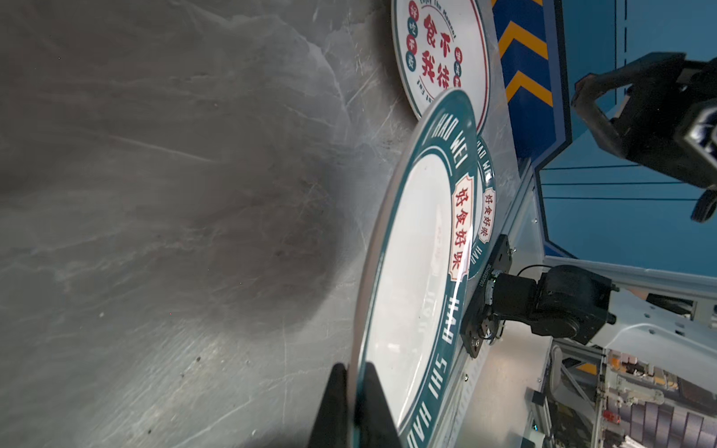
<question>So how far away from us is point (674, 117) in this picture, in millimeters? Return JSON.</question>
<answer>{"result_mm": 213}</answer>
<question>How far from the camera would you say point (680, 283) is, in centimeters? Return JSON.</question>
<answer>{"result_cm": 62.7}</answer>
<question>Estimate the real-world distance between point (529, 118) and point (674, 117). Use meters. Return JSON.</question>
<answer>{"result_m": 0.424}</answer>
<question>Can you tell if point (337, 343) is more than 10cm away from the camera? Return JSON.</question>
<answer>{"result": true}</answer>
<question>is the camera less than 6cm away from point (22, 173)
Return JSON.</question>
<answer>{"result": false}</answer>
